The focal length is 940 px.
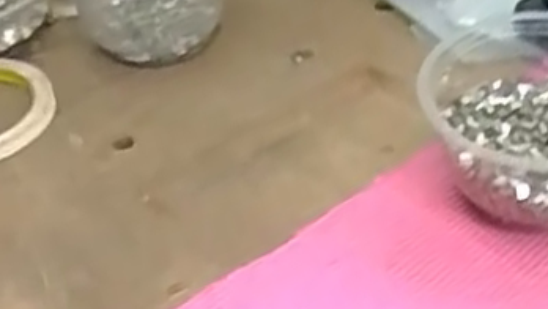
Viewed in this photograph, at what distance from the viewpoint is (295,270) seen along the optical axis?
0.44m

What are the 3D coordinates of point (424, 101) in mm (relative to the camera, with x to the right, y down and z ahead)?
(74, -26, 461)

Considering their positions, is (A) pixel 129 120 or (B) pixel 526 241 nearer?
(B) pixel 526 241

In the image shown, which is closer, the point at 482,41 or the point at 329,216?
the point at 329,216

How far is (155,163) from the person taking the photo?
1.729 feet

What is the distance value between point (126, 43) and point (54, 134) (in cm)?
8.6

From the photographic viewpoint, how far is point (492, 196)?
1.415 feet

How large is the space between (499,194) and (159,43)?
0.26 m

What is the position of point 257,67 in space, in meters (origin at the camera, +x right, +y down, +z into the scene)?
(-0.010, -0.054, 0.588)

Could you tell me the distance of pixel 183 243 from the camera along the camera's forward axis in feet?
1.56

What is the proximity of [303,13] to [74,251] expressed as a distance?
24.4 cm

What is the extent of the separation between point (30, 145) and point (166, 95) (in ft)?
0.28

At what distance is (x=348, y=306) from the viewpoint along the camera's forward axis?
42.1 cm

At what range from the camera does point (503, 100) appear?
47.0 centimetres

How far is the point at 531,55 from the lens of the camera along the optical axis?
0.55m

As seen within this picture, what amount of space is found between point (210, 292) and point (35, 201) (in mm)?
133

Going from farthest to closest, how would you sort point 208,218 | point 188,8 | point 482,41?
point 188,8 → point 482,41 → point 208,218

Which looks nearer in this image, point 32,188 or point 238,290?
point 238,290

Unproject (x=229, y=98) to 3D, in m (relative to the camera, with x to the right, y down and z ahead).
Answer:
(-0.027, -0.033, 0.560)

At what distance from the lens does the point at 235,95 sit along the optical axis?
0.56 meters

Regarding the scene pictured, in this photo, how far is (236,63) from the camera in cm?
59.2

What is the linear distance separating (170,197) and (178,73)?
110 mm

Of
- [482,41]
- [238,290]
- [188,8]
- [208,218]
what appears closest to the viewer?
[238,290]
